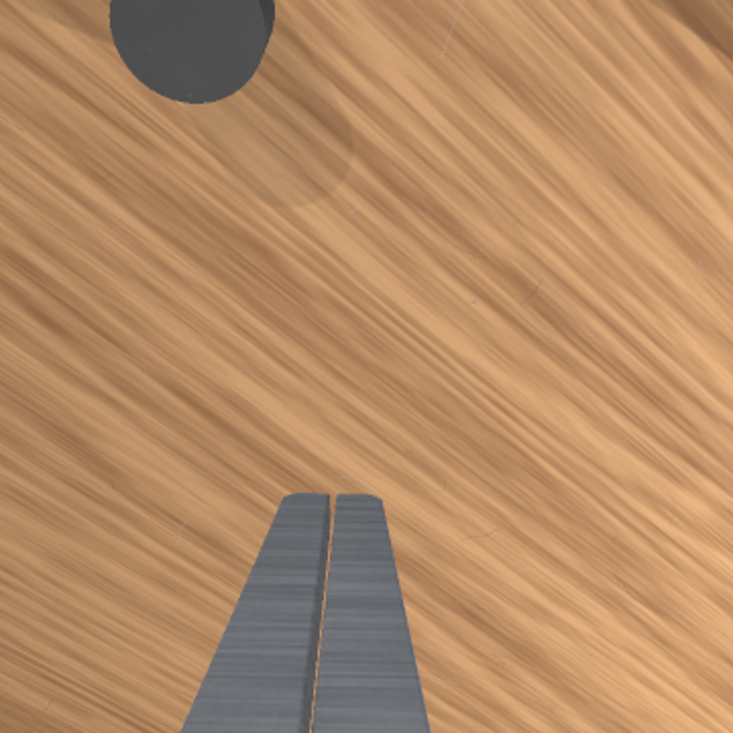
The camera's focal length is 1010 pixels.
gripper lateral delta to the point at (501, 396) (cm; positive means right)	4.1
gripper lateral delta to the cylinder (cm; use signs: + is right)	-4.5
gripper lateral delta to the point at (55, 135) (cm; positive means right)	-9.2
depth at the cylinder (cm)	25.6
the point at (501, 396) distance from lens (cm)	34.1
